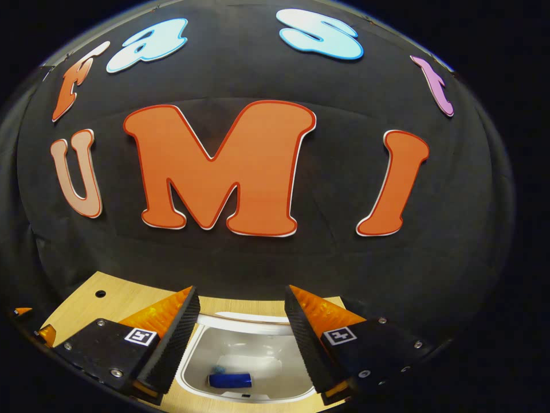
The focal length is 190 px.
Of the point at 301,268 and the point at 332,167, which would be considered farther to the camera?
the point at 301,268

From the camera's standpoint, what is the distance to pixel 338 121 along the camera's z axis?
0.954 feet

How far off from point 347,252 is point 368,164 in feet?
0.875

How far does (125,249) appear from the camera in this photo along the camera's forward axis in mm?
416

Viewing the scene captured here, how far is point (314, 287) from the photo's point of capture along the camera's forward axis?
541mm

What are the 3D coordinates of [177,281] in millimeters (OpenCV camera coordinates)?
(-308, 282, 496)

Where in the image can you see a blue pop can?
(230, 380)

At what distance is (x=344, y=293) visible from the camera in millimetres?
592

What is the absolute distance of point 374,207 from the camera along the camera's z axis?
391 mm

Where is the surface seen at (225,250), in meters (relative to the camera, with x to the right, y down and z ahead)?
(-0.118, 0.123, 0.424)

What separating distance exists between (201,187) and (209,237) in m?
0.140

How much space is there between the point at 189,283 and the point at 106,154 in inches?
19.49

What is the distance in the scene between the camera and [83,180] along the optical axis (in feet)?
0.919

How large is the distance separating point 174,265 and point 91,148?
435 millimetres

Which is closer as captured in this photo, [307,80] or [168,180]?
[307,80]

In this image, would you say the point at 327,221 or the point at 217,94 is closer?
the point at 217,94

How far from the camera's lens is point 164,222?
36.3 cm

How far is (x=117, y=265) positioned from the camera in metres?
0.463
